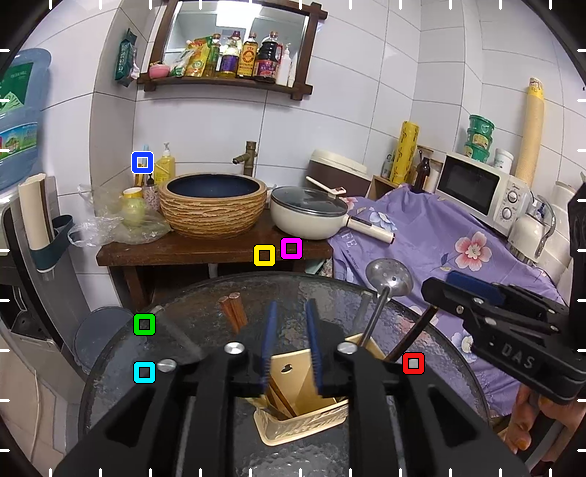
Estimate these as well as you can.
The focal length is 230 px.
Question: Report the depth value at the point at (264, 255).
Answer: 0.698 m

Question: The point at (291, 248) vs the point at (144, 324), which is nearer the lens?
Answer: the point at (144, 324)

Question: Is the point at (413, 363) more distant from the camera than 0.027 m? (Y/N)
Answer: Y

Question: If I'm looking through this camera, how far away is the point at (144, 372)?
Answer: 0.277 m

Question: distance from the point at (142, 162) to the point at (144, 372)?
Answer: 0.853 m

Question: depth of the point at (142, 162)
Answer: 0.760 m

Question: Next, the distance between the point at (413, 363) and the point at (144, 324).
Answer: 0.471 m

